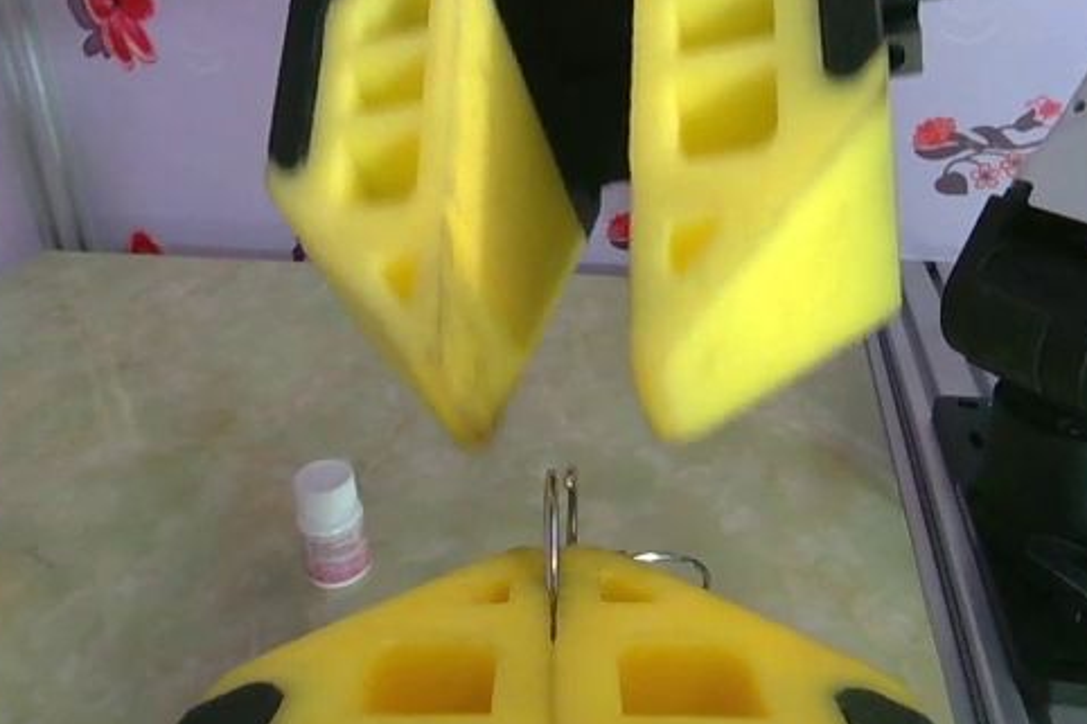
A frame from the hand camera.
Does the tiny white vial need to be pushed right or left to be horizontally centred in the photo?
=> right
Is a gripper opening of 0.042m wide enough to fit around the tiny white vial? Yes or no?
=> yes
